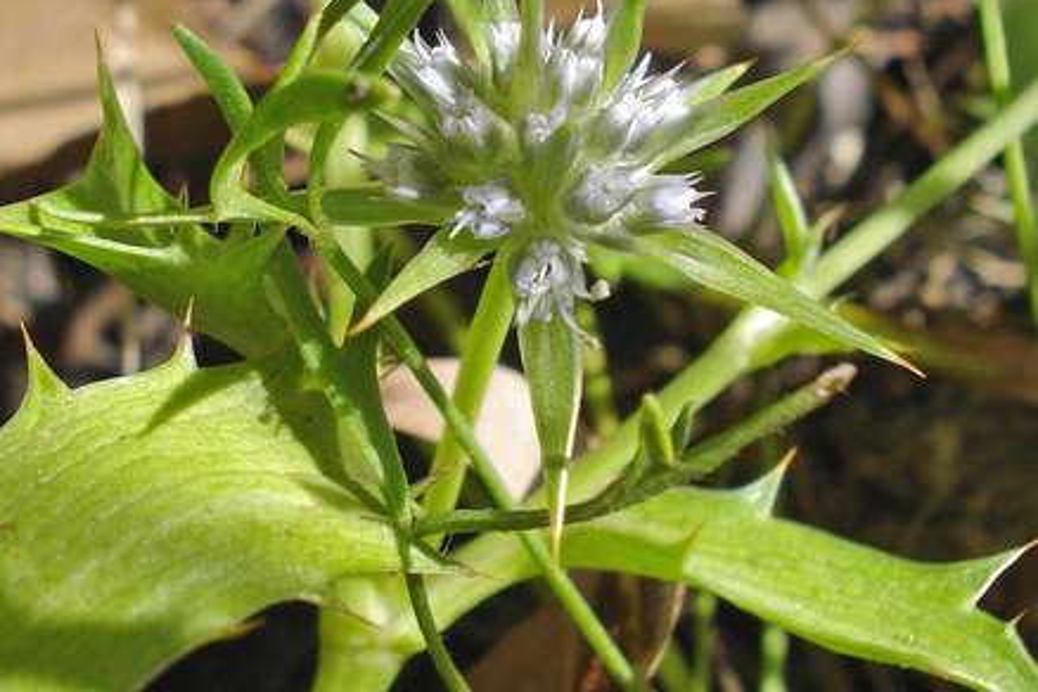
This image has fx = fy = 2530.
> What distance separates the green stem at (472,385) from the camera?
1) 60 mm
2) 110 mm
2
